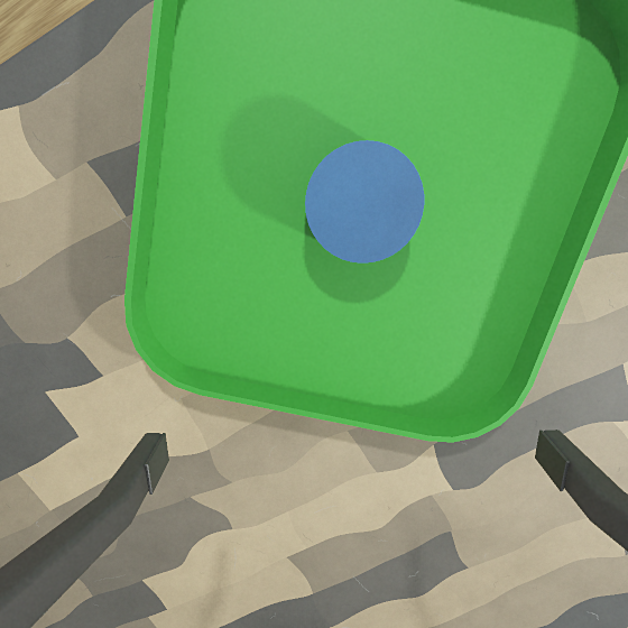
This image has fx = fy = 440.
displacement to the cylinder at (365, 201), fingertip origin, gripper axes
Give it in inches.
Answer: 0.6 to the right, 2.4 up and 4.6 forward
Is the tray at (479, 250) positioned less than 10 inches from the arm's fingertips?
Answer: Yes
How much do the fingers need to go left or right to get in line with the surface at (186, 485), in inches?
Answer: 4.0 to the left
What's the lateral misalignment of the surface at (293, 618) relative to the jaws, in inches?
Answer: 1.1 to the left
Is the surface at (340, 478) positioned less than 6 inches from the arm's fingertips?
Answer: No
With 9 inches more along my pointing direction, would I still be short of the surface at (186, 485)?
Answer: No
